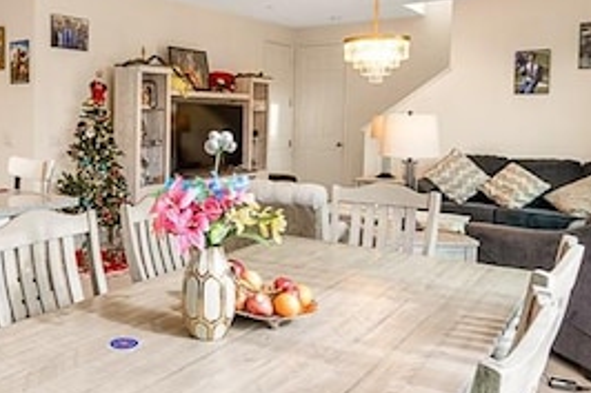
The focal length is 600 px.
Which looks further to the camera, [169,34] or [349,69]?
[349,69]

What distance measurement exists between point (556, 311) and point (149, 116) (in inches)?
201

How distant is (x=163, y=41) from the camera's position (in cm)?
637

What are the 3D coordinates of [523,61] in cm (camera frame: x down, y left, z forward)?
(-145, -227, 679)

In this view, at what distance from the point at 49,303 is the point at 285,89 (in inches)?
290

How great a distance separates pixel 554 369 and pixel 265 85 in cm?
487

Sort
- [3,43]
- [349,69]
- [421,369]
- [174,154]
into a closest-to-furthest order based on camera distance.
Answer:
1. [421,369]
2. [3,43]
3. [174,154]
4. [349,69]

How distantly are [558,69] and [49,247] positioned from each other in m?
6.01

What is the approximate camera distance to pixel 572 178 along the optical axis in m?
6.44

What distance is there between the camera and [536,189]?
6329 mm

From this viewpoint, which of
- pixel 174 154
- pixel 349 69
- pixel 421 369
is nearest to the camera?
pixel 421 369

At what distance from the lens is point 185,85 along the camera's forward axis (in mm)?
6241

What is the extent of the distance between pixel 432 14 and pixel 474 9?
149cm

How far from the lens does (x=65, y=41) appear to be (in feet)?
16.9

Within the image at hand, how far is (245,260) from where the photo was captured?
2.55m

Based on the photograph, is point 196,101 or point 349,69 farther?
point 349,69

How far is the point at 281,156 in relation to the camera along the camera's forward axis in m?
9.04

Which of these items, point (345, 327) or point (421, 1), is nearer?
point (345, 327)

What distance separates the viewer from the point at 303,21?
27.5 feet

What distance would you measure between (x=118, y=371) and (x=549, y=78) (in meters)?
6.26

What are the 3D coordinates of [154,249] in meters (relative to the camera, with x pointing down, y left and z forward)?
(0.22, 0.59, 2.42)

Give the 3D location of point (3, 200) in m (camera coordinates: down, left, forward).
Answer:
(0.03, 1.55, 2.94)

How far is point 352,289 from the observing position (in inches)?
86.6
